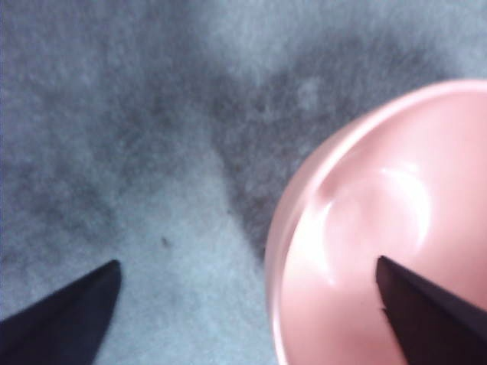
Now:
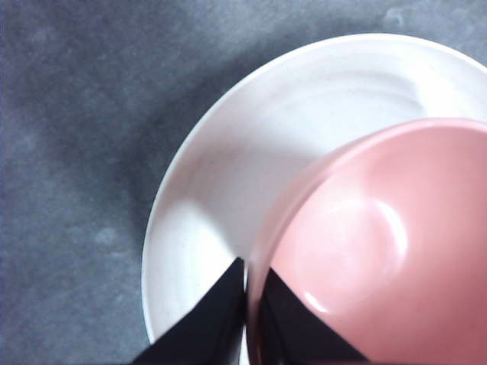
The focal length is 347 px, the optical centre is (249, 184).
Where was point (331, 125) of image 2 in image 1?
out of view
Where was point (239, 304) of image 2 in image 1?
on the gripper
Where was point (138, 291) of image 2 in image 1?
out of view
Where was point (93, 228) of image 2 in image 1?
out of view
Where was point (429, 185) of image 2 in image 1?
out of view
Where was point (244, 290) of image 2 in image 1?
on the gripper
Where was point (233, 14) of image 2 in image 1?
out of view
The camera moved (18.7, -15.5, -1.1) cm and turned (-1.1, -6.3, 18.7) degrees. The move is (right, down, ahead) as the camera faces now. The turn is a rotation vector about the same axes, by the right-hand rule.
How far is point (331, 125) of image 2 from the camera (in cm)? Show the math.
Same point in image 1: out of view, so can't triangulate
Depth by eye ≈ 16.4 cm
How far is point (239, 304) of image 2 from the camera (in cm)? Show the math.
Same point in image 1: it moves with the camera, so can't triangulate
Depth by eye ≈ 9.7 cm
